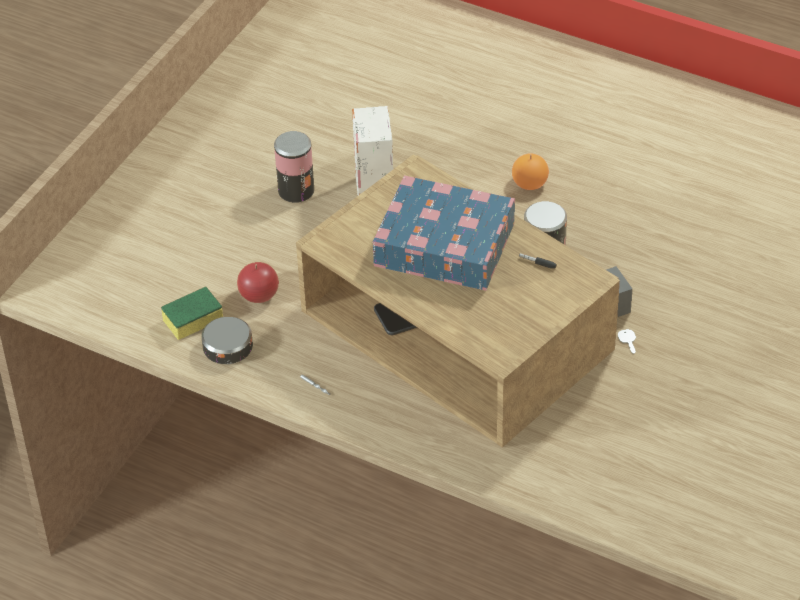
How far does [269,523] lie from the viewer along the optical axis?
435.3cm

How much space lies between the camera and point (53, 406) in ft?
13.489

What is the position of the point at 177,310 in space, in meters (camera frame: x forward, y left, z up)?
(3.725, 0.378, -0.018)

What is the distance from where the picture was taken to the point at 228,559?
4294 mm

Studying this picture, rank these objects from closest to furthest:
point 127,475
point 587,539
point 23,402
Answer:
1. point 587,539
2. point 23,402
3. point 127,475

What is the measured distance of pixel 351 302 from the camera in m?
3.760

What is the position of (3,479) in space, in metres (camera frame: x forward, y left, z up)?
(4.447, 0.805, -0.364)

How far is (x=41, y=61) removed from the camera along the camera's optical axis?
17.567 ft

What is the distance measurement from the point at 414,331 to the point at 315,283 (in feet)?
0.618

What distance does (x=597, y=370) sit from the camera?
3.654m

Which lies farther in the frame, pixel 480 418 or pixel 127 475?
pixel 127 475

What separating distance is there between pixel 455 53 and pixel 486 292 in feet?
2.684

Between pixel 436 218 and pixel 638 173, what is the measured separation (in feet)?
1.802

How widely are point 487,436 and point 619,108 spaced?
0.843 metres

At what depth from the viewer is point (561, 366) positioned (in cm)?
356.0

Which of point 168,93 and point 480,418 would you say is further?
point 168,93

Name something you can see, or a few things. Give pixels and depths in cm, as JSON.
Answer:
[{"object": "sponge", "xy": [191, 312], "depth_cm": 372.1}, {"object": "box", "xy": [444, 232], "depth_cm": 356.8}]

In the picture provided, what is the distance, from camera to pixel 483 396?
3.605 metres
